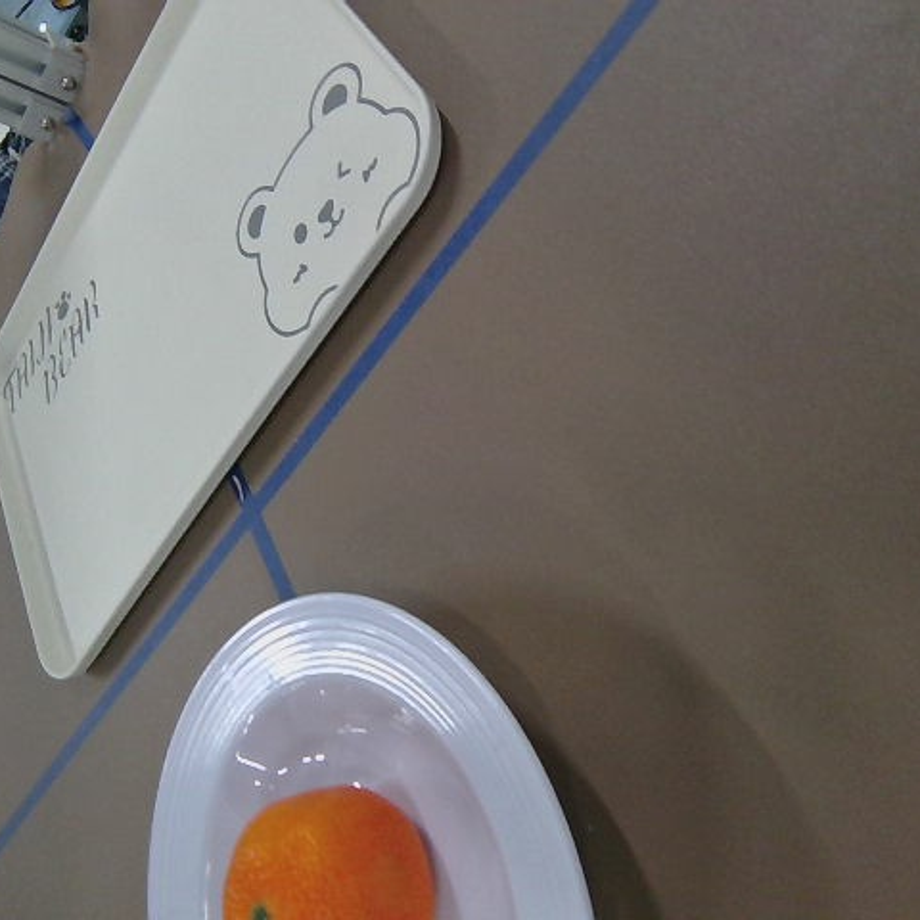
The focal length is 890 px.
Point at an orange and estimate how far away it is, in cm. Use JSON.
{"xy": [324, 853], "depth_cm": 27.6}
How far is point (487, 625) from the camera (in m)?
0.310
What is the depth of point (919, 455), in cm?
22.4
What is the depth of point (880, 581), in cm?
22.7
